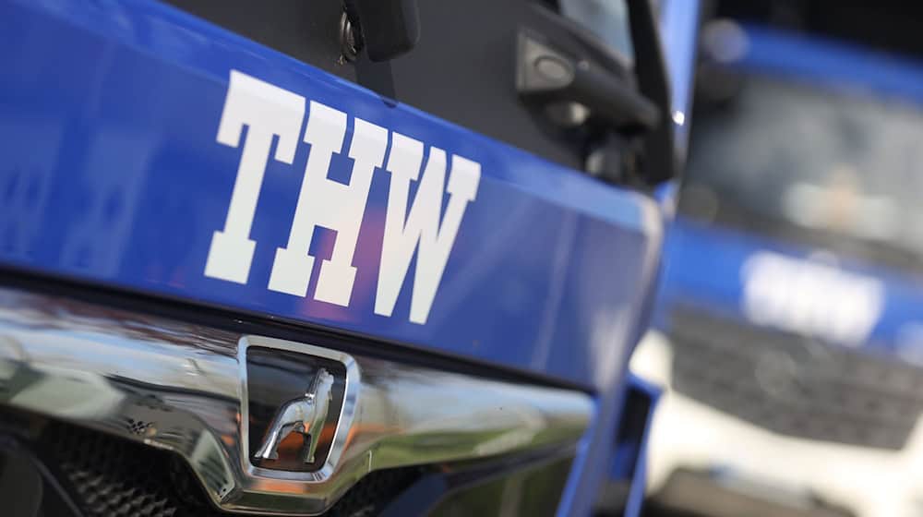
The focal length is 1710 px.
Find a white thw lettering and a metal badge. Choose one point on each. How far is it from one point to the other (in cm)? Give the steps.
White thw lettering: at (338, 198), depth ≈ 176.0 cm
Metal badge: at (295, 406), depth ≈ 173.9 cm
Offset across the image ≈ 21.6 cm
Depth offset = 176.0 - 173.9 = 2.1 cm
Distance = √(offset across the image² + depth offset²) = √(21.6² + 2.1²) = 21.7 cm
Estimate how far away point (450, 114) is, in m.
1.96
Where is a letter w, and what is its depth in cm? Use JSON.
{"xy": [421, 222], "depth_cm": 187.9}
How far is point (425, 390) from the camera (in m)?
1.95
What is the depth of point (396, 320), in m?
1.89
